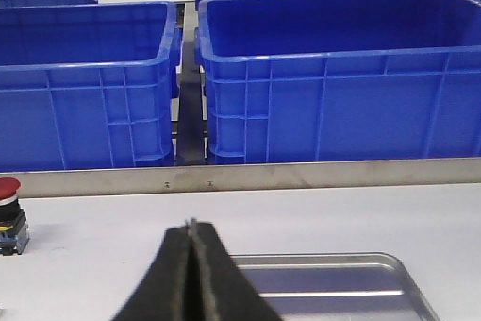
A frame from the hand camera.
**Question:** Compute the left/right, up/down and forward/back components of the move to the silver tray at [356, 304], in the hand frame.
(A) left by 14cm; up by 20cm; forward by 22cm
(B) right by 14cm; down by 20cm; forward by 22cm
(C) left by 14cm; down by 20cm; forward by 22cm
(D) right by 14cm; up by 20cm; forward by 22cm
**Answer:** B

